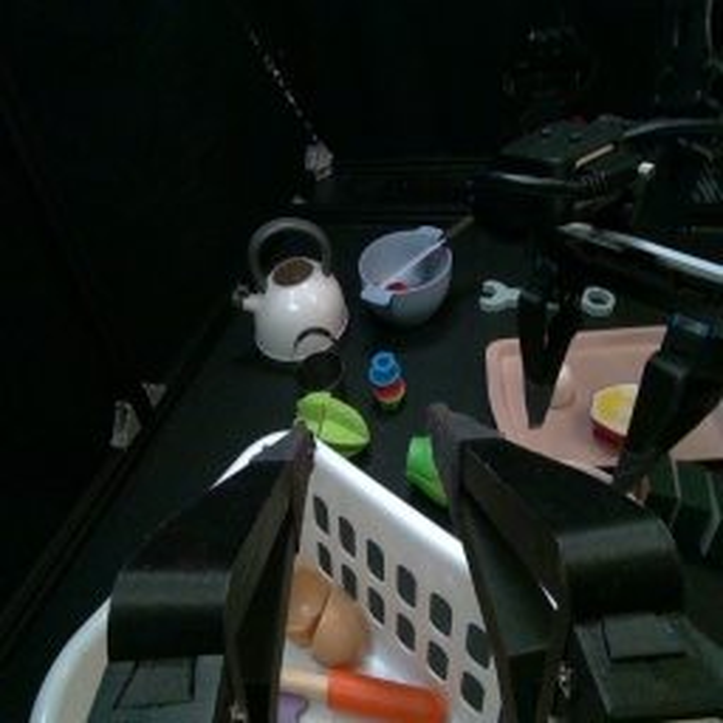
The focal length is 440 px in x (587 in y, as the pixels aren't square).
- pixel x=153, y=628 depth (from camera): 69 millimeters.
- pixel x=639, y=571 depth (from camera): 72 millimeters.
- pixel x=670, y=580 depth (from camera): 72 millimeters.
- pixel x=120, y=433 depth (from camera): 545 millimeters.
